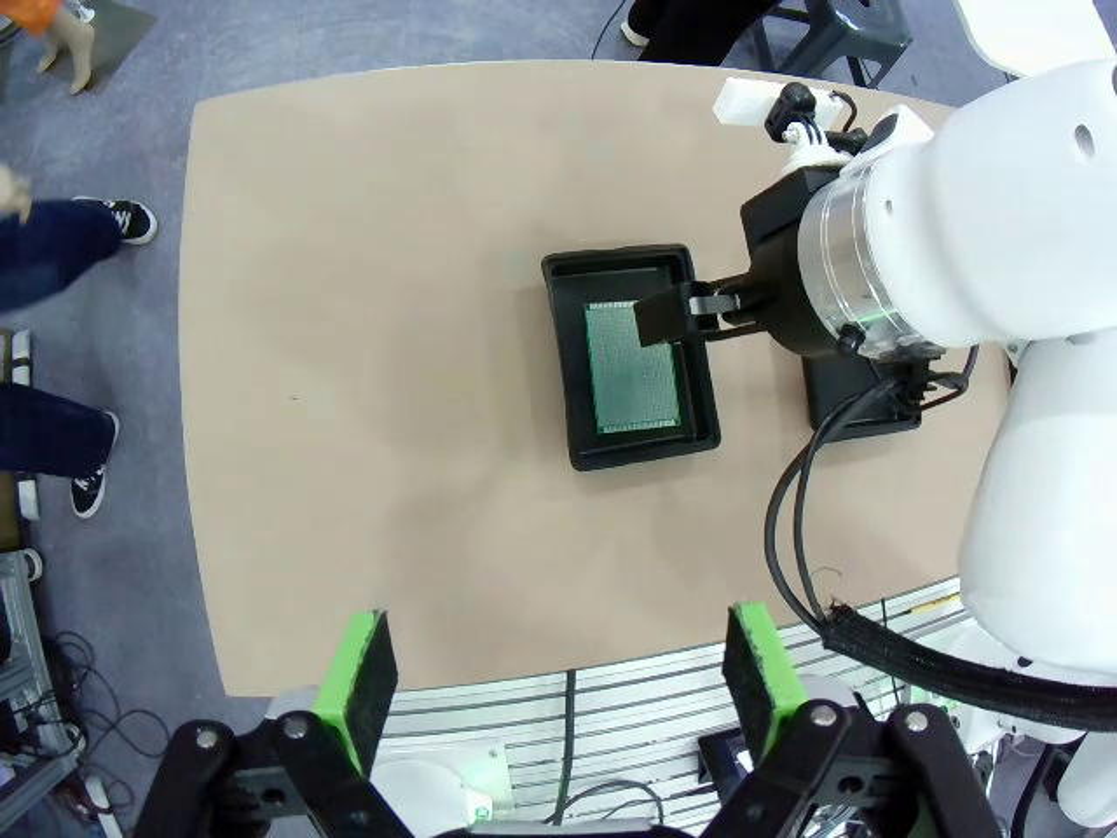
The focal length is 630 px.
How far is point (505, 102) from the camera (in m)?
0.560
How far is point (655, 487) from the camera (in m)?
0.574
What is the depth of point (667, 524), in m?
0.576
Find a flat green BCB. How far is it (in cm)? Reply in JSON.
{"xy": [632, 367], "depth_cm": 57.1}
